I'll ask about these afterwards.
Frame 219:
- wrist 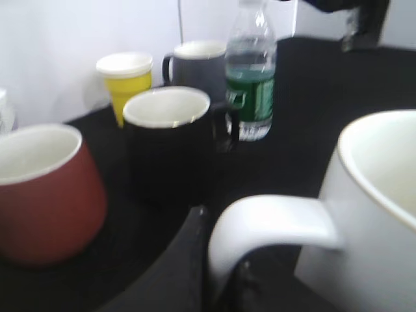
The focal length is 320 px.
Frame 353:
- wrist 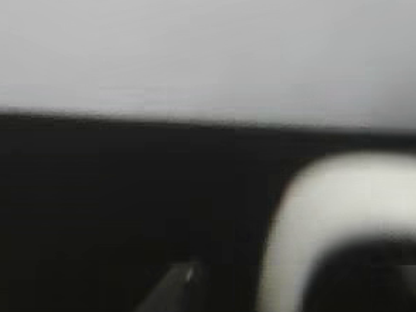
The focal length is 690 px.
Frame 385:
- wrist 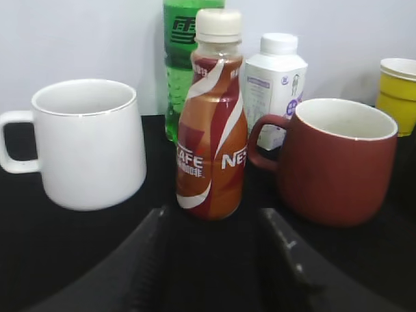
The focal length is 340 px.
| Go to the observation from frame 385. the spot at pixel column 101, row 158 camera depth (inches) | 10.4 |
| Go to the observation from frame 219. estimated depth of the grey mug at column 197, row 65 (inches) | 17.6 |
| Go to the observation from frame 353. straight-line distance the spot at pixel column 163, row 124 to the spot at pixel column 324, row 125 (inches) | 2.4 |
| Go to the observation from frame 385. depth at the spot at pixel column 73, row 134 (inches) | 9.8 |
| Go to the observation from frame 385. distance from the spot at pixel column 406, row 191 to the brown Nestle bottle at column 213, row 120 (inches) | 8.0 |
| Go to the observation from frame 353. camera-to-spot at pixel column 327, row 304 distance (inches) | 7.0 |
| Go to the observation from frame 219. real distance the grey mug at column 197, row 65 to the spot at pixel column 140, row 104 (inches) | 6.3 |
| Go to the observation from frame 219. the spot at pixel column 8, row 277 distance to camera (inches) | 9.5 |
